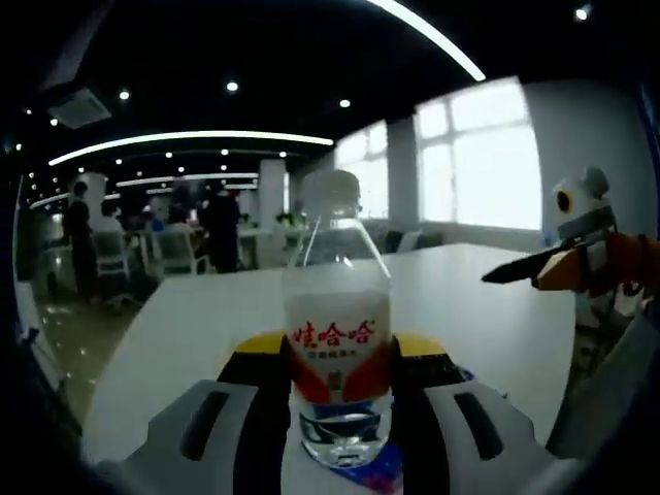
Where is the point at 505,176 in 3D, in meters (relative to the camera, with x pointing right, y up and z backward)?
(1.796, 0.695, -1.777)

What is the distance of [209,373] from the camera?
296 mm

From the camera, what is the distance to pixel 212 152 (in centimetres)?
419.8

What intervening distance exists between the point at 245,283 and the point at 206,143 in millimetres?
4746

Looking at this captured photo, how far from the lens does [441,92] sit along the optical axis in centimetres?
223.0

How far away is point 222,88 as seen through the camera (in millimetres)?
2226

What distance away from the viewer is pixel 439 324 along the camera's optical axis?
1.623ft

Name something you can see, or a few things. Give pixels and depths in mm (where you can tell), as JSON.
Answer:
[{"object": "clear water bottle", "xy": [338, 340]}, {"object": "white table", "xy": [186, 320], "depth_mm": 476}]

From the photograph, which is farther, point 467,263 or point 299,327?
point 467,263

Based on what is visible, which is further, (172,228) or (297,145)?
(297,145)

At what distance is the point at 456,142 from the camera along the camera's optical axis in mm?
2273

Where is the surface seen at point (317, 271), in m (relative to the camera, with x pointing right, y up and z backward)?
(-0.009, -0.013, -0.091)

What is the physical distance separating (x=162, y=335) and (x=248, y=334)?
23.7cm

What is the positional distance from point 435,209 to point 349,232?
294.5cm

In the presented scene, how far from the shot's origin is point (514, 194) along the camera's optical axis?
172.1cm

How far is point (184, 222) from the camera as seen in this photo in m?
2.123

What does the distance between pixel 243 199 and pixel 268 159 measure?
131.2cm

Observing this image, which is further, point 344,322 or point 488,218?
point 488,218
